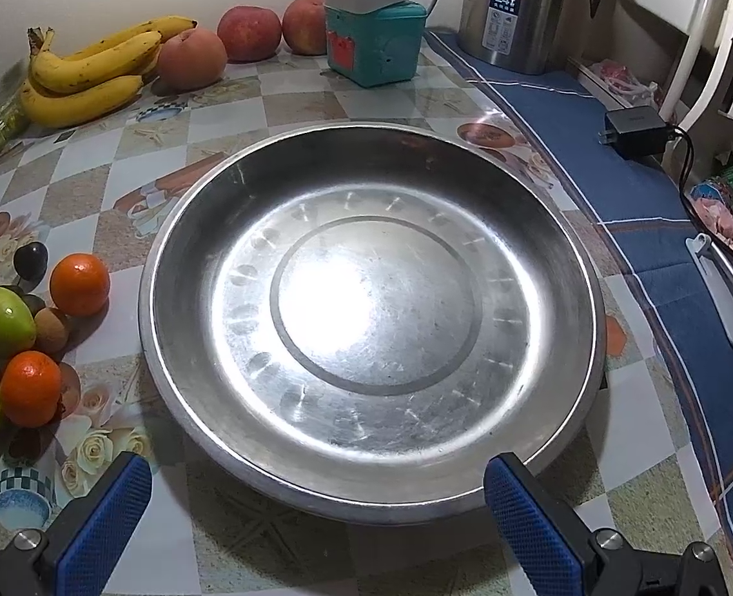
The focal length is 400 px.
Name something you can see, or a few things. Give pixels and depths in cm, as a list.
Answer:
- steel pan (371, 311): 20.8 cm

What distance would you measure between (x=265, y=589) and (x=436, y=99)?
0.399m

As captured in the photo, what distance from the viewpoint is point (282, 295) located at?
0.209 m

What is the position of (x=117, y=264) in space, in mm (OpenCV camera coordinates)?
(-156, -25, 214)

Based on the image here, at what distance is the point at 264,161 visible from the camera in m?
0.233

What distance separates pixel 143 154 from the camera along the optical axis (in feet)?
0.903

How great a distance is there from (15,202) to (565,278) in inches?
17.09

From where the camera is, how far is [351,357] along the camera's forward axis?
192 millimetres

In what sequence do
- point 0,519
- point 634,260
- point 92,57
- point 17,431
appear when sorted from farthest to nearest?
1. point 92,57
2. point 634,260
3. point 17,431
4. point 0,519

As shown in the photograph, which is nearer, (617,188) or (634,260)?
(634,260)

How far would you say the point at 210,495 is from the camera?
14.7cm

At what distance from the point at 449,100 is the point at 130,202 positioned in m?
0.298

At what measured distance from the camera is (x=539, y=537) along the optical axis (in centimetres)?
7.2

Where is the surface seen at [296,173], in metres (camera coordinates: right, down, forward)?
(-0.044, -0.082, 0.246)

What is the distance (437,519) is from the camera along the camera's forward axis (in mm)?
123

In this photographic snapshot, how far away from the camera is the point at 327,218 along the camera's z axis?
0.242 metres

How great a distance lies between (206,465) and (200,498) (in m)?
0.016
